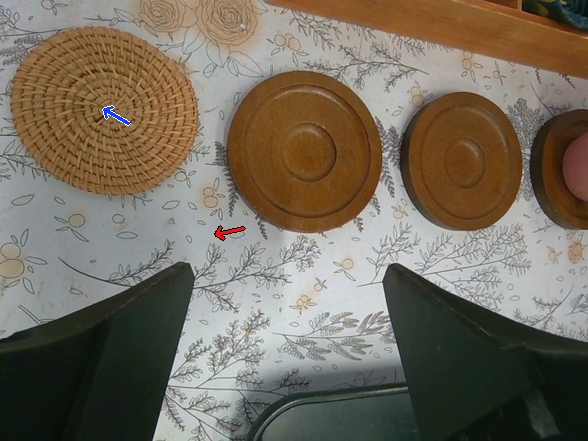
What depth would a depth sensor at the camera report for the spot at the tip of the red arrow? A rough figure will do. 231 mm
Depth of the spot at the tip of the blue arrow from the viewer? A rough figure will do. 207 mm
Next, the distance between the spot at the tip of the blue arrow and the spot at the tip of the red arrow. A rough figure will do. 98 mm
